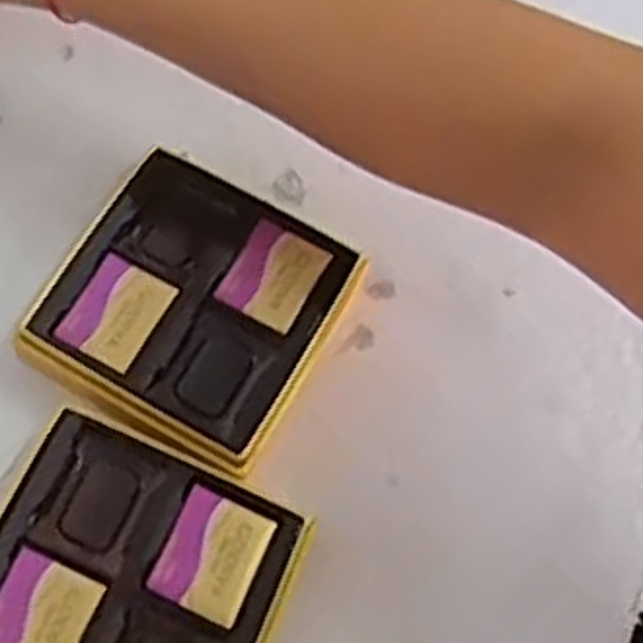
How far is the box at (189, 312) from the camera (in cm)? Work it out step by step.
Endpoints: (77, 242), (306, 377)
Physical size ~ 10.0 cm
Size in the image = sqrt((306 - 77)**2 + (377 - 242)**2) = 266 px
Focal length ~ 1140 px
Distance = focal length * physical size / size in the image = 1140 * 10.0 / 266 = 42.9 cm
